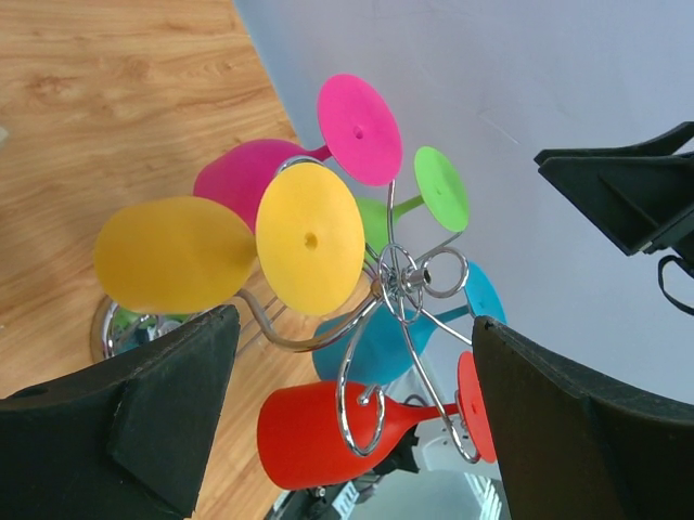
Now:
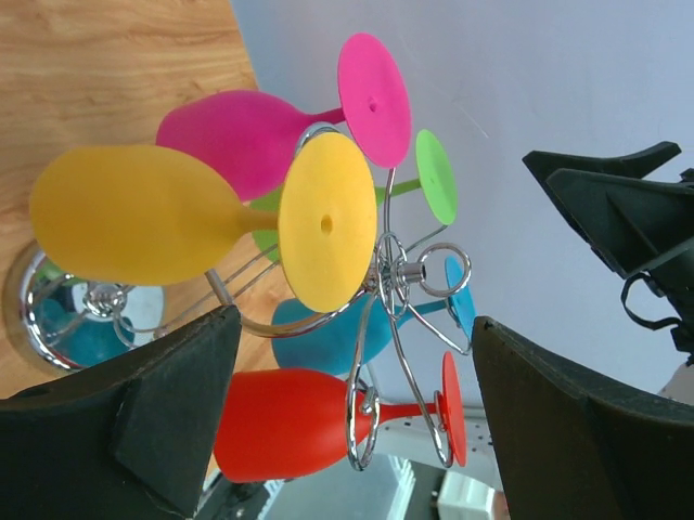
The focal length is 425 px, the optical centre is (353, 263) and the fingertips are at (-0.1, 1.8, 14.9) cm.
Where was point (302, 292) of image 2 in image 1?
[288, 300]
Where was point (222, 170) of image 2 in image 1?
[238, 209]
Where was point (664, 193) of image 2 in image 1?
[653, 166]
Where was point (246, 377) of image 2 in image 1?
[286, 391]
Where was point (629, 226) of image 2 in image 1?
[625, 203]
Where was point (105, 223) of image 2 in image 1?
[143, 264]
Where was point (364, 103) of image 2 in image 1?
[350, 133]
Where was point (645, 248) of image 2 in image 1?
[645, 222]
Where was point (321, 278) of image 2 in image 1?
[308, 289]
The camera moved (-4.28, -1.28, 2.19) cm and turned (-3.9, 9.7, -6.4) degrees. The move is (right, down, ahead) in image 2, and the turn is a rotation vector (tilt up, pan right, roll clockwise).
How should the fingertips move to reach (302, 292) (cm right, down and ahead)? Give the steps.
Match in image 1: (288, 300)
Lens distortion: small
Without the rotation = (288, 300) rotated by (3.9, -9.7, 6.4) degrees = (210, 260)
Parallax in x = 210 - 302 = -92 px
Pixels from centre = 210 - 353 = -143 px
Depth = (focal length * move right - pixels from centre * move ahead) / parallax = (425 * (-4.28) - (-143) * 2.19) / (-92) = (-1819 - (-313.17)) / (-92) = -1505.83 / (-92) = 16.4 cm
Right of the camera = (x - centre x) * depth / focal length = (302 - 353) * 16.4 / 425 = -2.0 cm
Down from the camera = (y - centre y) * depth / focal length = (292 - 263) * 16.4 / 425 = 1.1 cm
From the fingertips = (right, down, depth) - fingertips = (-2.0, 1.1, 16.4) - (-0.1, 1.8, 14.9) = (-1.9, -0.7, 1.5) cm
Would closing now pinch that exact spot? maybe
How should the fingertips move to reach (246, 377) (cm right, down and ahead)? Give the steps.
Match in image 1: (286, 391)
Lens distortion: small
Without the rotation = (286, 391) rotated by (3.9, -9.7, 6.4) degrees = (199, 352)
Parallax in x = 199 - 246 = -47 px
Pixels from centre = 199 - 353 = -154 px
Depth = (focal length * move right - pixels from centre * move ahead) / parallax = (425 * (-4.28) - (-154) * 2.19) / (-47) = (-1819 - (-337.26)) / (-47) = -1481.74 / (-47) = 31.5 cm
Right of the camera = (x - centre x) * depth / focal length = (246 - 353) * 31.5 / 425 = -7.9 cm
Down from the camera = (y - centre y) * depth / focal length = (377 - 263) * 31.5 / 425 = 8.4 cm
From the fingertips = (right, down, depth) - fingertips = (-7.9, 8.4, 31.5) - (-0.1, 1.8, 14.9) = (-7.8, 6.6, 16.6) cm
Would closing now pinch that exact spot? no
